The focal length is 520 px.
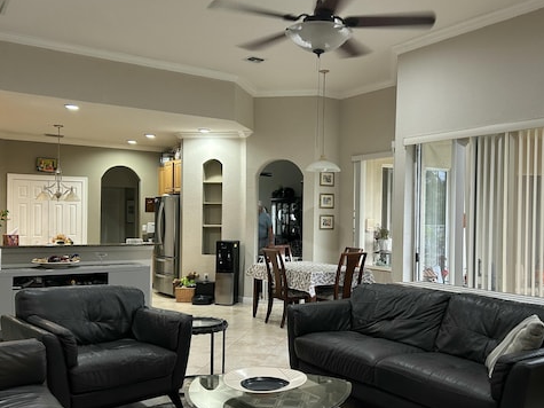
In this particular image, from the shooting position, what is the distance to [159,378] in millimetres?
3471

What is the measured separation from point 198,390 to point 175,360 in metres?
0.83

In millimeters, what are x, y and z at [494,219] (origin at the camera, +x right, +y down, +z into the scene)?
(2030, 141, 4693)

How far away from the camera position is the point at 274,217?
35.8 ft

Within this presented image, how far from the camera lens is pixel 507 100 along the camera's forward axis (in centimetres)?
461

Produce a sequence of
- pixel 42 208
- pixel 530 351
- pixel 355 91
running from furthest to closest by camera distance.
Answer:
pixel 42 208, pixel 355 91, pixel 530 351

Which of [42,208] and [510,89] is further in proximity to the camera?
[42,208]

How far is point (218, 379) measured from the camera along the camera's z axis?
115 inches

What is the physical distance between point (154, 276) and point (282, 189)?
3227mm

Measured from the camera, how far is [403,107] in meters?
5.60

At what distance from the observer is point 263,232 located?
8.70 metres

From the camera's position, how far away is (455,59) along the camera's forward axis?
5115 millimetres

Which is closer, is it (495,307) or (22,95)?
(495,307)

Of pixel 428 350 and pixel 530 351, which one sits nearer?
pixel 530 351

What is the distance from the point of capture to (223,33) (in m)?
5.52

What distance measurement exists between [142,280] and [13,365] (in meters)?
3.51

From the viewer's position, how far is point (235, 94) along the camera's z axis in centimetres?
718

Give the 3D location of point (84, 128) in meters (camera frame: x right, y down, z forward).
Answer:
(-2.94, -1.17, 8.39)

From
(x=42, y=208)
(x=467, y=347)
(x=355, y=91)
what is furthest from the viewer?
(x=42, y=208)

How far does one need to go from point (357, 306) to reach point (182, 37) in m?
3.37

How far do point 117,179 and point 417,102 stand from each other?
771 centimetres

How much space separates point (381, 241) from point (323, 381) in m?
4.93

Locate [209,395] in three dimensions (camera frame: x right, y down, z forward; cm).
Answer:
(-33, 99, 268)
